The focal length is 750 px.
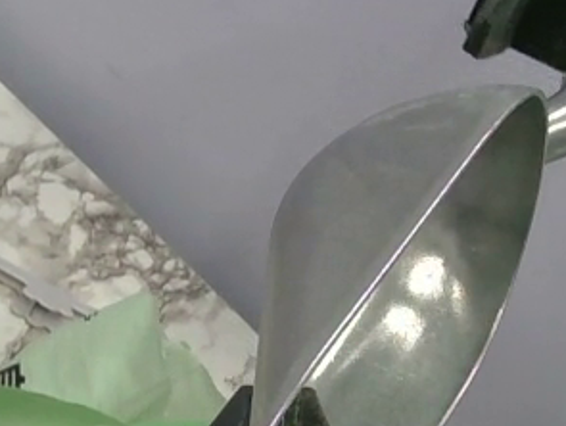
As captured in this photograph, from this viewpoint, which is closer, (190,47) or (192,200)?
(190,47)

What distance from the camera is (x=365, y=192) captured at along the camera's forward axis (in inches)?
5.34

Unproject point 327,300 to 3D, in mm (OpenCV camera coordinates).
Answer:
(7, 14, 120)

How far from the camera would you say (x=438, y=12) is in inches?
26.35

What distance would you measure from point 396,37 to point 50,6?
34.8 cm

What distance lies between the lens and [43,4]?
786mm

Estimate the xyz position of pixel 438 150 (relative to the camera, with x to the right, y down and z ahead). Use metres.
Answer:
(0.028, -0.011, 0.138)

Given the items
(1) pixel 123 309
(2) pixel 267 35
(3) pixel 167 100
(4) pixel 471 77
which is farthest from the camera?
(3) pixel 167 100

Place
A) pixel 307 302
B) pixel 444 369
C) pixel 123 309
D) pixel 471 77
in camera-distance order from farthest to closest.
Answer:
pixel 471 77, pixel 123 309, pixel 444 369, pixel 307 302

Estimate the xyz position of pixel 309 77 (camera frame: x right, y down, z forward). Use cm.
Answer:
(2.6, -12.5, 72.7)

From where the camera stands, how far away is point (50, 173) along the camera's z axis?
74.2 centimetres

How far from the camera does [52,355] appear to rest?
321 mm

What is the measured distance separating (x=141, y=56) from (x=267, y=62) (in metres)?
0.132

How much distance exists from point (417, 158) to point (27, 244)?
58.5 cm

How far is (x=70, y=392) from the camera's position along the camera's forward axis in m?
0.311

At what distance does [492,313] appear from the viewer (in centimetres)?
19.6

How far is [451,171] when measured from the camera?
0.131m

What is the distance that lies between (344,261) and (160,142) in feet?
2.287

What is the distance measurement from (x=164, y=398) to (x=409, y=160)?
19.7 cm

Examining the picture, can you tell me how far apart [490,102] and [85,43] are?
693mm

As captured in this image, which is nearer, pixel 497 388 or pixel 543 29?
pixel 543 29

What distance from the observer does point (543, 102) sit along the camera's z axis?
0.174m

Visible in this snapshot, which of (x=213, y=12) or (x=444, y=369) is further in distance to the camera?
(x=213, y=12)
